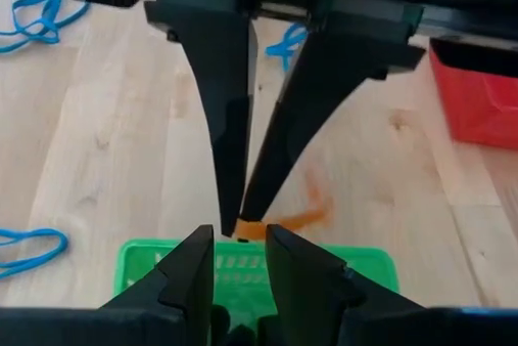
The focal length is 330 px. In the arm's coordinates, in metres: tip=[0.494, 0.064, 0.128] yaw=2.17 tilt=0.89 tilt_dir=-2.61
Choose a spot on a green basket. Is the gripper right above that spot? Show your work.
Green basket: pixel (243, 293)
Going straight down, the gripper lands at: (213, 314)
Offset right in the picture ~ 0.020 m
Offset up in the picture ~ 0.014 m
Picture right, in the arm's axes = (cos(yaw), sin(yaw)) = (cos(2.17), sin(2.17)) = (-0.564, 0.826)
Picture up, in the arm's axes = (-sin(yaw), cos(yaw)) = (-0.826, -0.564)
Move = offset right * picture right + offset up * picture up = 0.020 * (-0.564, 0.826) + 0.014 * (-0.826, -0.564) = (-0.023, 0.009) m
Target = tip + move = (0.494, 0.064) + (-0.023, 0.009) = (0.471, 0.073) m
Length of the move = sqrt((-0.023)**2 + 0.009**2) = 0.025 m
Lined up (within 0.02 m)? 0.025 >= 0.02, so no
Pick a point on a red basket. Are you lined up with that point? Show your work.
Red basket: pixel (488, 100)
Going straight down, the gripper lands at: (213, 314)
Offset right in the picture ~ 0.214 m
Offset up in the picture ~ 0.150 m
Picture right, in the arm's axes = (cos(yaw), sin(yaw)) = (cos(2.17), sin(2.17)) = (-0.564, 0.826)
Picture up, in the arm's axes = (-sin(yaw), cos(yaw)) = (-0.826, -0.564)
Move = offset right * picture right + offset up * picture up = 0.214 * (-0.564, 0.826) + 0.150 * (-0.826, -0.564) = (-0.245, 0.092) m
Target = tip + move = (0.494, 0.064) + (-0.245, 0.092) = (0.249, 0.156) m
Length of the move = sqrt((-0.245)**2 + 0.092**2) = 0.262 m
Lined up (within 0.02 m)? 0.262 >= 0.02, so no
